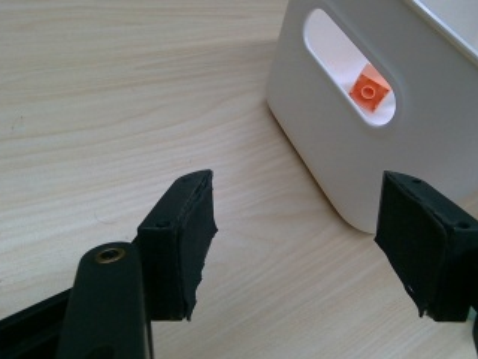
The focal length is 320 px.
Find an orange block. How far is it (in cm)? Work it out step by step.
Location: (369, 90)
Edges: (357, 79), (382, 98)
Size in pixels = √((382 - 357)² + (98 - 79)²) = 31 px
Real size ≈ 3.0 cm
Depth = focal length × real size / size in pixels = 320 × 3.0 / 31 = 31.0 cm
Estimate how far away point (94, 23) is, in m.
0.296
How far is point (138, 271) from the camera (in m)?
0.063
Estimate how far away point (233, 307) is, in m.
0.192
